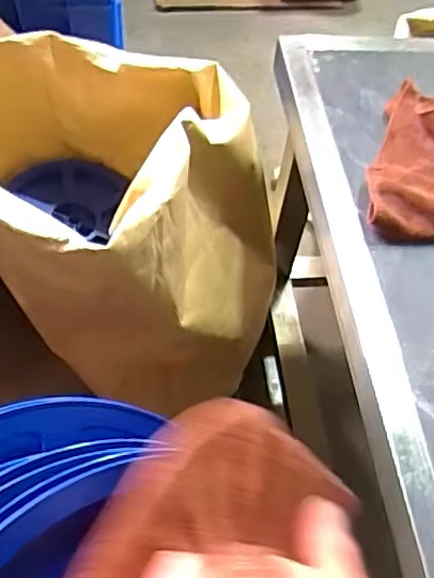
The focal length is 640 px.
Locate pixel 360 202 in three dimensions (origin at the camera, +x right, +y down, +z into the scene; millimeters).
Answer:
(117, -69, 524)

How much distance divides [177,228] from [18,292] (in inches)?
8.64

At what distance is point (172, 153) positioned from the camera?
54.1cm

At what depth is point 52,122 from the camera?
74.8 centimetres

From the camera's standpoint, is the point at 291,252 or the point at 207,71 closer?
the point at 207,71

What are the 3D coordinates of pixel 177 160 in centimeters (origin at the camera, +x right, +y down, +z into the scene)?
(-3.2, -10.3, 53.3)

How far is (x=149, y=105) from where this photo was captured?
0.71 meters

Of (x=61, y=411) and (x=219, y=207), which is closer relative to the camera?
(x=61, y=411)

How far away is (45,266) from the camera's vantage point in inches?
21.88

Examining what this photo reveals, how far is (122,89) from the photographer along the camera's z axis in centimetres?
70.2

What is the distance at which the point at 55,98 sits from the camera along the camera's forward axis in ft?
2.37

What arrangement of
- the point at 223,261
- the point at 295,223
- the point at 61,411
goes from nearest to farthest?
1. the point at 61,411
2. the point at 223,261
3. the point at 295,223

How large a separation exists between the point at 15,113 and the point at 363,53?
1.251ft

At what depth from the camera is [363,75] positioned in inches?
25.22

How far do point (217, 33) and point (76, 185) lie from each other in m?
0.73

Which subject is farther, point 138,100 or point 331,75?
point 138,100

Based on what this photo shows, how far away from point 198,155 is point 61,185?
0.26m

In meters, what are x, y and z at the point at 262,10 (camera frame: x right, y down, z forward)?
(0.096, -0.579, 1.394)

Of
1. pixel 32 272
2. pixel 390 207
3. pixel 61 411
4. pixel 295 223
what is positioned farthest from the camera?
pixel 295 223

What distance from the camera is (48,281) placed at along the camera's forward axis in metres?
0.60

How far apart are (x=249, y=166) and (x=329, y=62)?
13.2 centimetres

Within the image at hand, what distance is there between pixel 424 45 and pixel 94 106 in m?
0.35

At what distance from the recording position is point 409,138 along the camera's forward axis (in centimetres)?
57.1
